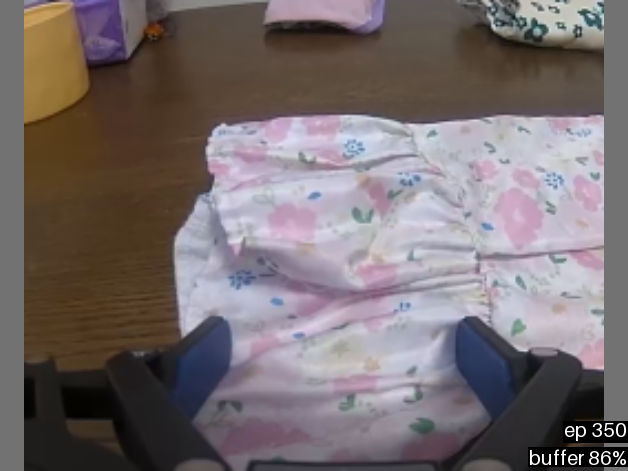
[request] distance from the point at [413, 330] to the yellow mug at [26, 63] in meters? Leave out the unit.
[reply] 0.336
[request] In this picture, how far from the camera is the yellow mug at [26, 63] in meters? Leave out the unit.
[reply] 0.305
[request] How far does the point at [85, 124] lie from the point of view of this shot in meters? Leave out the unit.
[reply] 0.319
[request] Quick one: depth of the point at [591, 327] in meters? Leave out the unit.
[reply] 0.150
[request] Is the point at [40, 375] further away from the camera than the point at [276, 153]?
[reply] no
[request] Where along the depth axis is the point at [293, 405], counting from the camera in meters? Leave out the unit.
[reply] 0.133
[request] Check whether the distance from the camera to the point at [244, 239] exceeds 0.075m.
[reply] yes
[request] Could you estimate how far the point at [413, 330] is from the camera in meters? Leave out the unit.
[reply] 0.146
